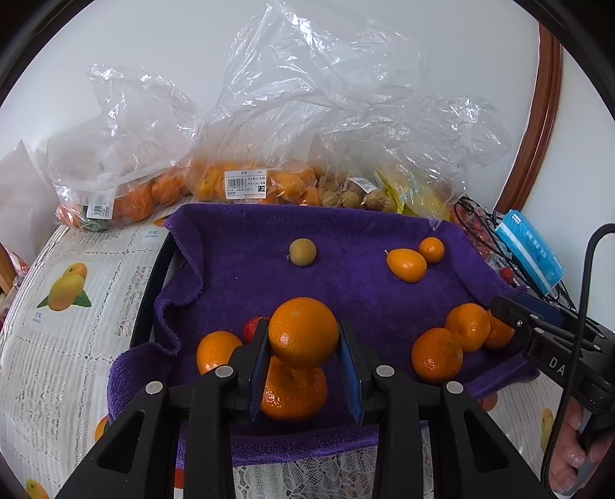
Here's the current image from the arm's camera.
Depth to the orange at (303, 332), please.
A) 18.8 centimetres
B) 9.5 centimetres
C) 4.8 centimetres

B

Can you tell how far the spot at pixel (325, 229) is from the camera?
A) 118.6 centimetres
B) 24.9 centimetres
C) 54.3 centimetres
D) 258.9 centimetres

B

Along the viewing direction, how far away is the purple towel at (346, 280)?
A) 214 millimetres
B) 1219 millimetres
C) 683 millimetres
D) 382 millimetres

A

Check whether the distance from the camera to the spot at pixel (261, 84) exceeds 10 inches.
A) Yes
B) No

B

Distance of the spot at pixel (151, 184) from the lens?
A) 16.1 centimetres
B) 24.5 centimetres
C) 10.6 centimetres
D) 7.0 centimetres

B

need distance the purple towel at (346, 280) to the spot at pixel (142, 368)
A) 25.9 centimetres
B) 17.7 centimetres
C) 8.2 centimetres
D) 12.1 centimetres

B

